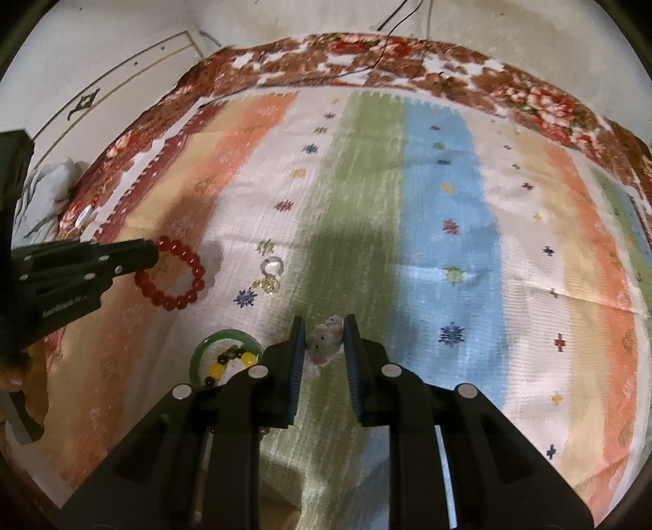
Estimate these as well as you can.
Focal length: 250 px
Distance from camera to the spot at (460, 76): does it exceed 7.8 inches? Reply YES or NO.
YES.
How distant is the spot at (330, 198) from the spot at (316, 351)? Report lengths in inches.
It comes to 8.1 inches.
How far away from the viewer does the spot at (324, 391) sit? Report lengths in inches.
Its depth is about 7.1 inches.
How far away from the viewer does the spot at (316, 351) sit? Report lengths in inches.
Depth: 4.7 inches.
For the spot at (114, 305) and the spot at (327, 457), whose distance to the camera is larger?
The spot at (114, 305) is deeper.
